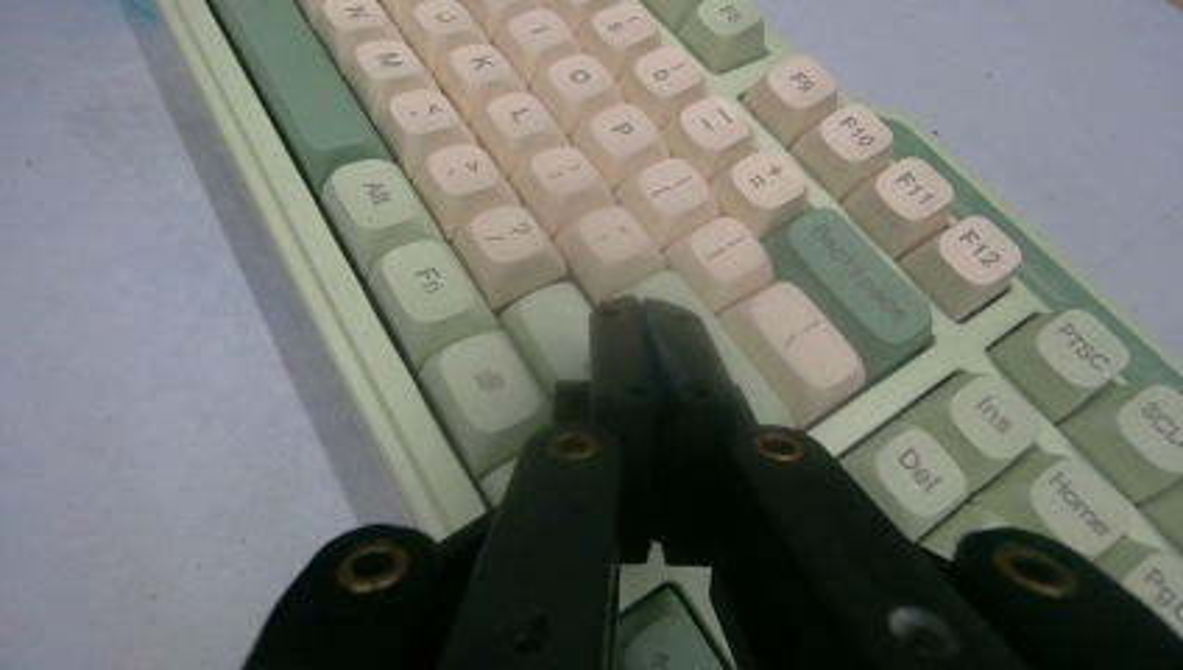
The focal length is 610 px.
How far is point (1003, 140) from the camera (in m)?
0.215
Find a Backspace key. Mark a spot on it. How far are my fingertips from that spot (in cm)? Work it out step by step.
Where the fingertips would meet: pixel (638, 370), depth ≈ 11.2 cm
Backspace key: pixel (846, 286), depth ≈ 12.1 cm
Ahead = object depth - fingertip depth = 12.1 - 11.2 = 0.9 cm
Right of the fingertips ≈ 4.3 cm
Down from the fingertips ≈ -1.6 cm
Distance = √(ahead² + right² + down²) = √(0.9² + 4.3² + (-1.6)²) = 4.7 cm
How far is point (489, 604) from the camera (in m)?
0.052
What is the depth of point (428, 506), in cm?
10.1
